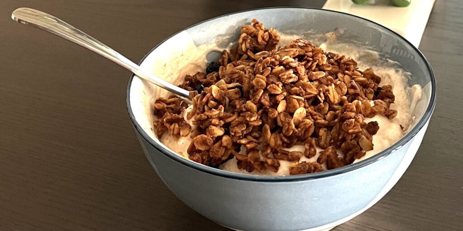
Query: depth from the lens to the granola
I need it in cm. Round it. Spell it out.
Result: thirty-six centimetres
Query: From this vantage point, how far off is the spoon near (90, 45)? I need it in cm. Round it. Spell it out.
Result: thirty-eight centimetres
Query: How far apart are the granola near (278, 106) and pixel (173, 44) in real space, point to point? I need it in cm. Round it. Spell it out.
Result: ten centimetres
